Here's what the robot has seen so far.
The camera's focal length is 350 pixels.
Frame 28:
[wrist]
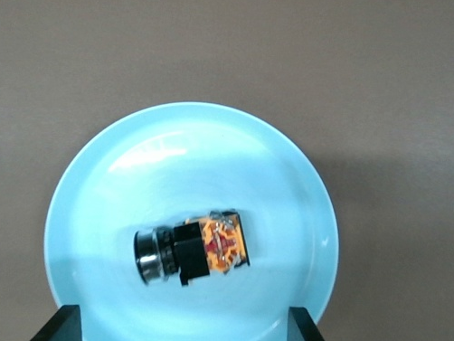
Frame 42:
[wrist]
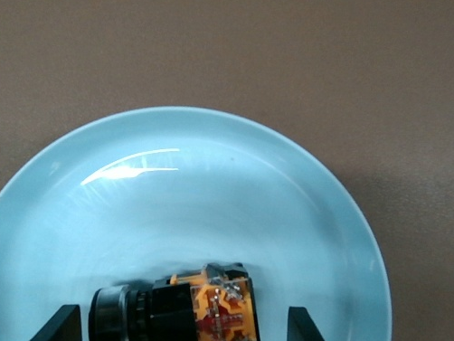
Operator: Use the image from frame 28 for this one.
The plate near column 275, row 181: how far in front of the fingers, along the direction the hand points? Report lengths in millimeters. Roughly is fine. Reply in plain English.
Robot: 68 millimetres from the fingertips.
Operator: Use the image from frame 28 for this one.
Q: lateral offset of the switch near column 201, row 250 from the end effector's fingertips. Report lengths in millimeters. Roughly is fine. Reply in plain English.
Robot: Roughly 8 millimetres to the right for the switch near column 201, row 250.
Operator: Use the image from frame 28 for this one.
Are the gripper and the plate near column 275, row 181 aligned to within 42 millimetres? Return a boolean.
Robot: false
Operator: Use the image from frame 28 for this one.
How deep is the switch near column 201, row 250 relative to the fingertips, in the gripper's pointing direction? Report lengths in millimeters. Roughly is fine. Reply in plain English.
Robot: Around 48 millimetres to go.
